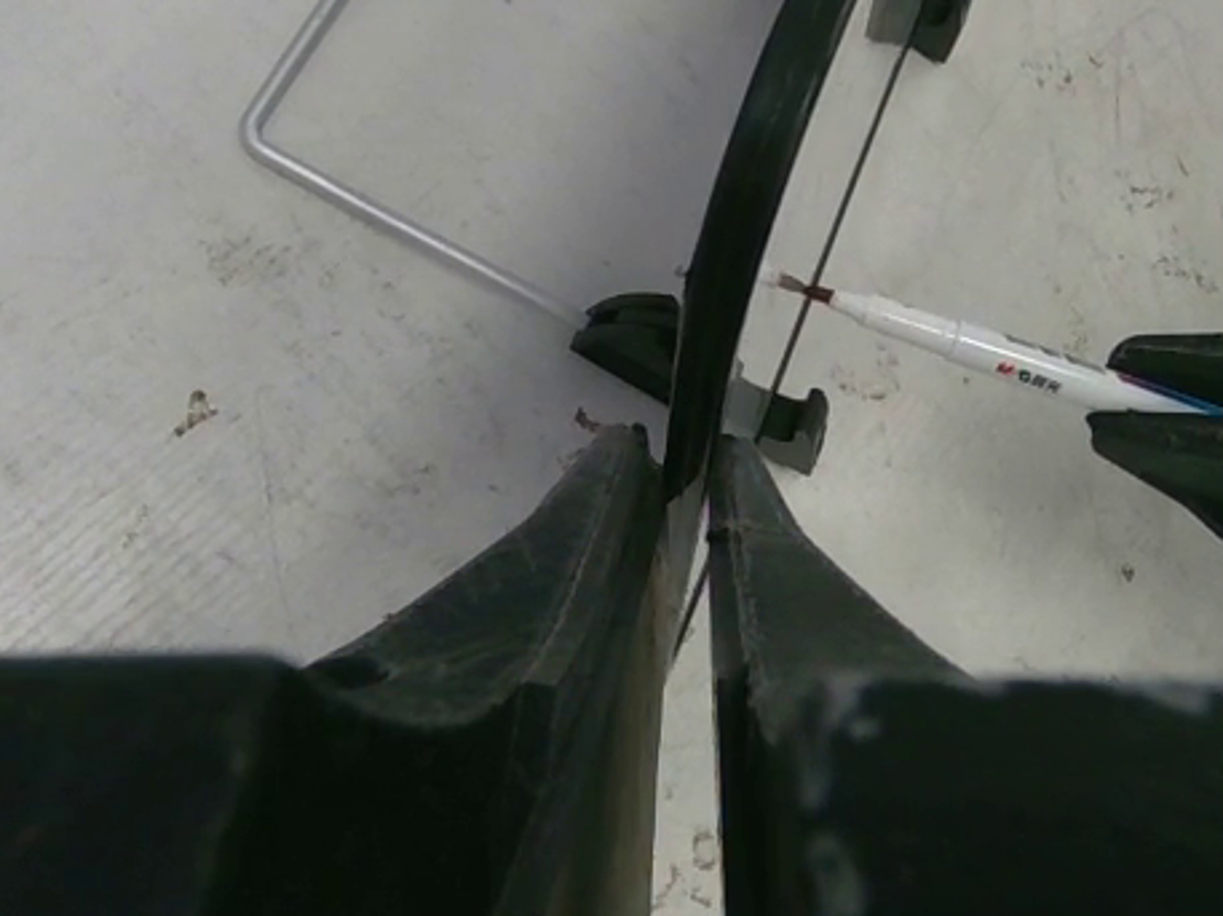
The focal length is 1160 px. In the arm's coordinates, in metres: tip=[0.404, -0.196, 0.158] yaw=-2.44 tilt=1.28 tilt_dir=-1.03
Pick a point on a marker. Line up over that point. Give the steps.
Marker: at (991, 352)
Where the gripper would land: (414, 588)
Gap right in the image ≈ 0.106 m
Gap up in the image ≈ 0.050 m
Image right, in the arm's axes = (cos(yaw), sin(yaw)) = (cos(-2.44), sin(-2.44)) = (-0.764, -0.645)
Image up, in the arm's axes = (-sin(yaw), cos(yaw)) = (0.645, -0.764)
Move = gap right × image right + gap up × image up = 0.106 × (-0.764, -0.645) + 0.050 × (0.645, -0.764) = (-0.049, -0.107) m
Target = tip + move = (0.404, -0.196) + (-0.049, -0.107) = (0.355, -0.303) m
Distance to move = √((-0.049)² + (-0.107)²) = 0.118 m
Already lined up (within 0.02 m)? 0.118 ≥ 0.02, so no
